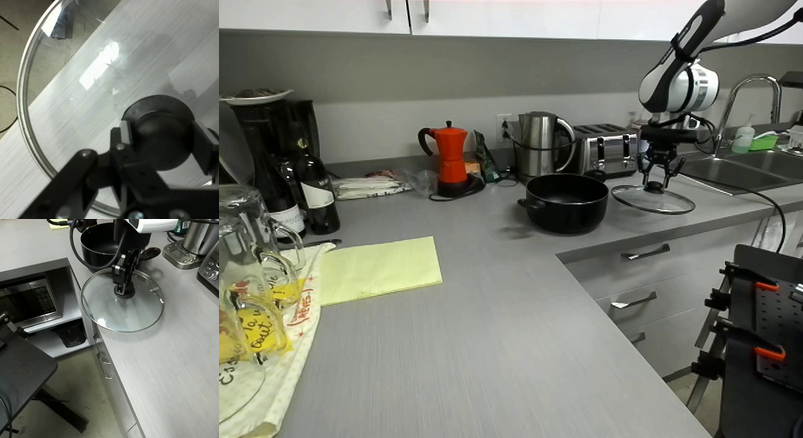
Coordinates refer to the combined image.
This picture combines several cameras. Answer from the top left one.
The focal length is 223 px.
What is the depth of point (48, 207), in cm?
8.3
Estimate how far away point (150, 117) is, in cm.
15.6
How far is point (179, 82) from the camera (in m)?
0.252
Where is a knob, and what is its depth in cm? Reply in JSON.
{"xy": [162, 143], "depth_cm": 15.3}
